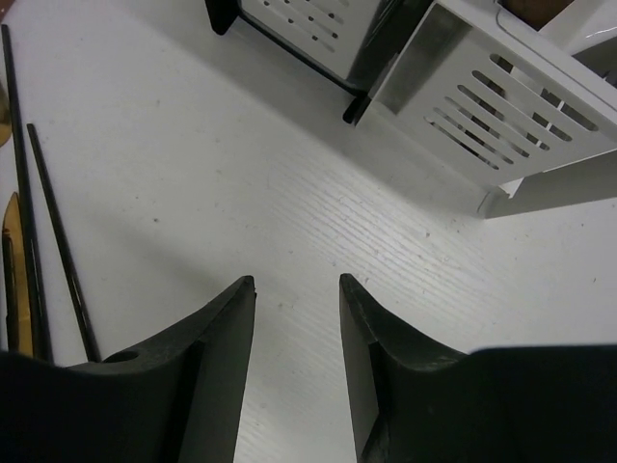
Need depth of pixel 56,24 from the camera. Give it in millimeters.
232 millimeters
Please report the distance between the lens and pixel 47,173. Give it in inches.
9.0 inches
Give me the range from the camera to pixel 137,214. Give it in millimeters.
232 millimeters
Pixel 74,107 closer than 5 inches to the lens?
no
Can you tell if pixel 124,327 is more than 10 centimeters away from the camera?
yes
